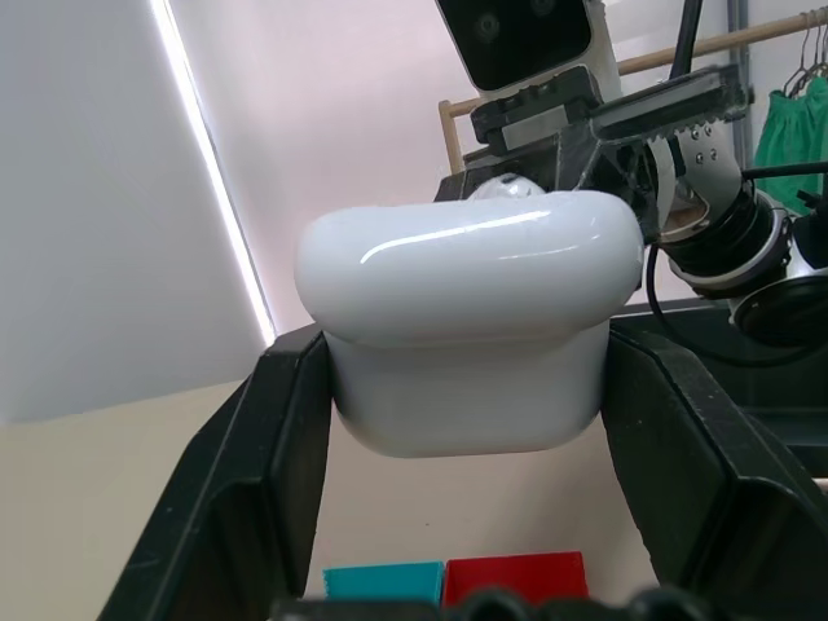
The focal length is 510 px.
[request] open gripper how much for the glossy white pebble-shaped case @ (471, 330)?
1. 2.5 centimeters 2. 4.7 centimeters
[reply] 2
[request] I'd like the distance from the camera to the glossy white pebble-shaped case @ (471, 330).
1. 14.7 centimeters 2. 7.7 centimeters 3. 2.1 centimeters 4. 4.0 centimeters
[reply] 2
